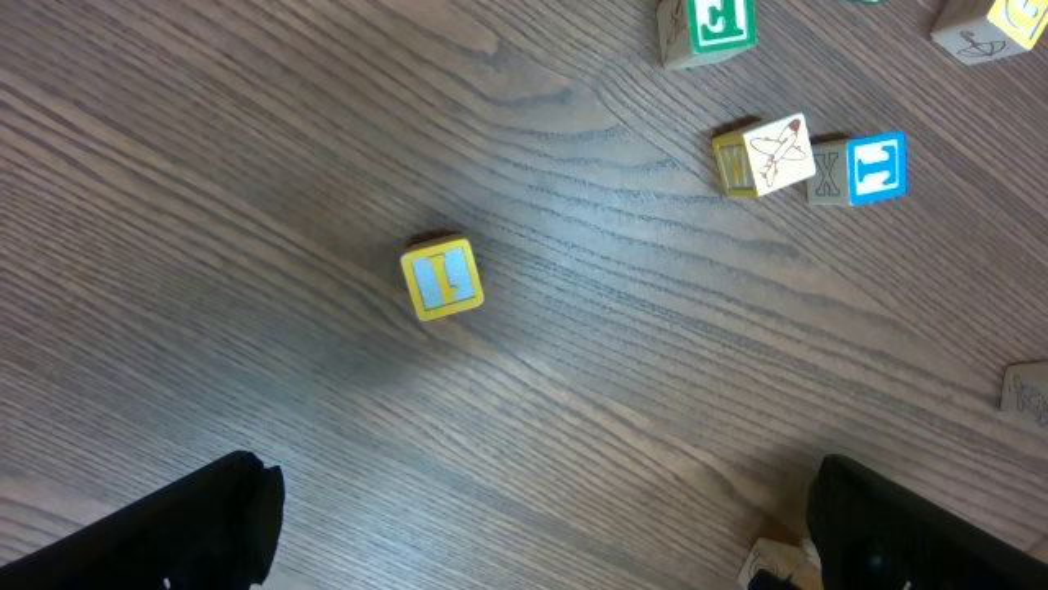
If a divider were set up midway between the wooden cube at (762,153) and the yellow cube at (438,263), which compartment would the yellow cube at (438,263) end up in, from the camera's view: left or right?
Options: right | left
Answer: left
If air were blown at the wooden cube at (762,153) from the photo's middle outward, which way would the wooden cube at (762,153) be pushed, right or left?
Options: left | right
Answer: right
Sorting by position in the frame with the lowest in the image listed first, which of the yellow cube at (438,263) or the wooden cube at (762,153) comes first?
Options: the wooden cube | the yellow cube
Answer: the yellow cube
